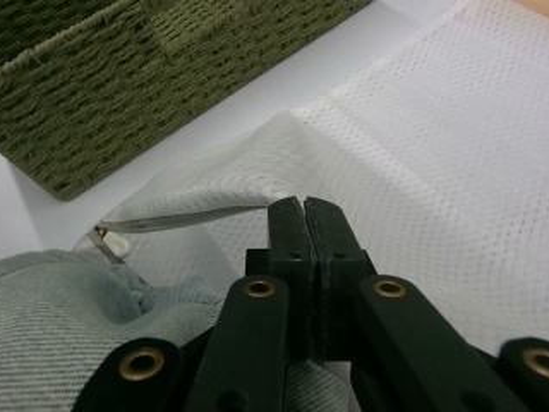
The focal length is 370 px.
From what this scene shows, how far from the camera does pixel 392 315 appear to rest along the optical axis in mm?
63

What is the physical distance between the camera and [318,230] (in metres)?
0.092

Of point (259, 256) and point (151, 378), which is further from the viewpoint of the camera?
point (259, 256)

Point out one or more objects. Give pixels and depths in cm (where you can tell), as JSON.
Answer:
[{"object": "mesh bag", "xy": [189, 194]}, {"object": "basket", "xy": [103, 78], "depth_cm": 27.5}]

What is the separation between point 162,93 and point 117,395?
0.979 feet

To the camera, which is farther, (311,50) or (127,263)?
(311,50)

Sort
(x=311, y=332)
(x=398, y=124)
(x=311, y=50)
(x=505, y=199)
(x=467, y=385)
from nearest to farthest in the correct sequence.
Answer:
1. (x=467, y=385)
2. (x=311, y=332)
3. (x=505, y=199)
4. (x=398, y=124)
5. (x=311, y=50)

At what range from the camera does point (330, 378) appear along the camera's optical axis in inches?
3.46

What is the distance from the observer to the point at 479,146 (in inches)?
10.94

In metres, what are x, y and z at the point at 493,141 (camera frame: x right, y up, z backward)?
(0.162, 0.048, -0.278)

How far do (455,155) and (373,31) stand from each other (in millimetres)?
164

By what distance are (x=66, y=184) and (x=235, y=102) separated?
16.6 cm

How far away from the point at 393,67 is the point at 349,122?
0.074 meters

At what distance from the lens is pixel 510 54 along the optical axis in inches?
12.52

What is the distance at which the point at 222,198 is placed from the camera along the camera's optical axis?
16.4 centimetres

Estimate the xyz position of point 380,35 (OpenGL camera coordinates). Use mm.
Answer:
(102, 166, -362)

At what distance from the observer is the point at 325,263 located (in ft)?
0.262

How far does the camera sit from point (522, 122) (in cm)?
28.2
